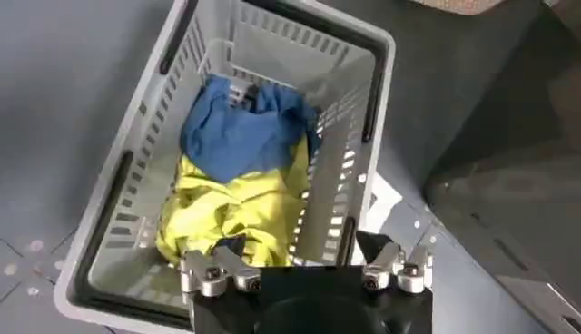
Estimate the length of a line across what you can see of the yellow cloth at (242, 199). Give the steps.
True size ~ 22.0 cm
Edges: (170, 197), (304, 202)
Apparent size = sqrt((304 - 170)**2 + (202 - 197)**2) = 134 px
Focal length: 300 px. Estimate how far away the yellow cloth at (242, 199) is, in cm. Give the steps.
Distance from the camera = focal length * true size / apparent size = 300 * 22.0 / 134 = 49.3 cm
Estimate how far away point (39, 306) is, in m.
0.452
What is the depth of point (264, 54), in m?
0.507
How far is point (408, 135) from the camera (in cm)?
67.3
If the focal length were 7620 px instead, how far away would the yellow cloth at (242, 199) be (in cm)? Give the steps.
Distance from the camera = focal length * true size / apparent size = 7620 * 22.0 / 134 = 1251.0 cm
